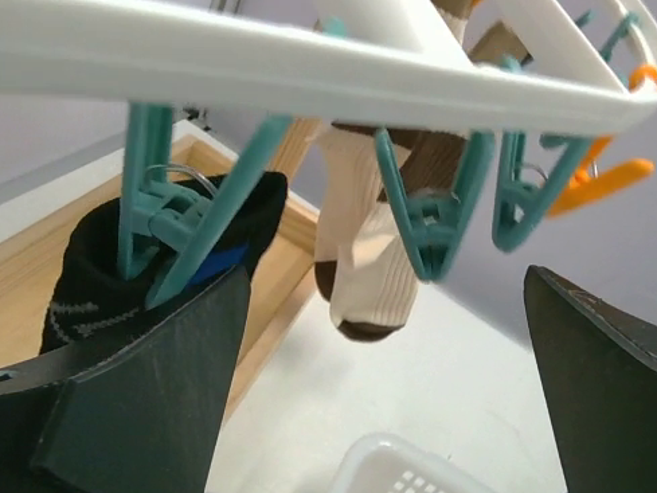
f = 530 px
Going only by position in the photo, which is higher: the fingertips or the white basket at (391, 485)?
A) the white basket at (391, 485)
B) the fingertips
B
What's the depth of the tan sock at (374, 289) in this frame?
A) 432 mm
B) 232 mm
A
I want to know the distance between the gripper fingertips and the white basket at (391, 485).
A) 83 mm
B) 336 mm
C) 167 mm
B
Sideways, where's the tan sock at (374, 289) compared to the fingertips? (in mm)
11 mm left
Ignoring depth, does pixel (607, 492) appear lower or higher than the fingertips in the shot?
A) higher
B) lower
B
